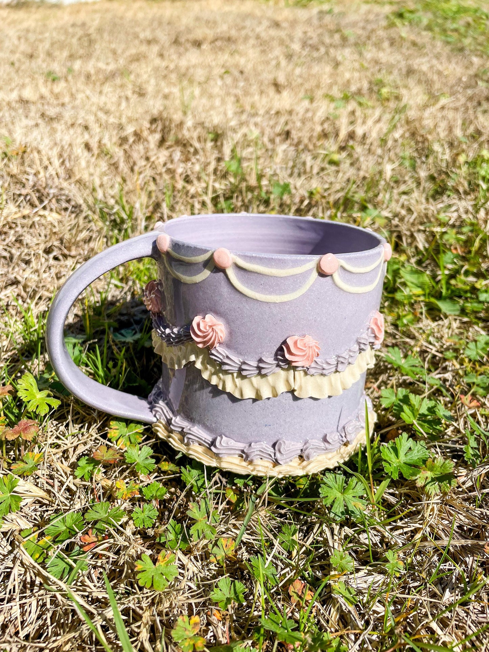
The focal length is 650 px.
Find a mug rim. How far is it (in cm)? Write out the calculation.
Pixel: (270, 253)
Opposite edges: (160, 228), (385, 242)
Apparent size = sqrt((385 - 160)**2 + (242 - 228)**2) = 225 px
Physical size ~ 8.8 cm
Depth = focal length * physical size / apparent size = 650 * 8.8 / 225 = 25.4 cm
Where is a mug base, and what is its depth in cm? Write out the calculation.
Pixel: (264, 465)
Opposite edges: (154, 431), (356, 451)
Apparent size = sqrt((356 - 154)**2 + (451 - 431)**2) = 203 px
Physical size ~ 8.1 cm
Depth = focal length * physical size / apparent size = 650 * 8.1 / 203 = 25.9 cm
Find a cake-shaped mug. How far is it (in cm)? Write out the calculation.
Pixel: (249, 339)
Opposite edges: (49, 329), (377, 344)
Apparent size = sqrt((377 - 49)**2 + (344 - 329)**2) = 328 px
Physical size ~ 12.6 cm
Depth = focal length * physical size / apparent size = 650 * 12.6 / 328 = 25.0 cm
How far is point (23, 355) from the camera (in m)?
0.327
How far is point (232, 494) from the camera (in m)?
0.275
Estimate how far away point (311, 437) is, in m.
0.260
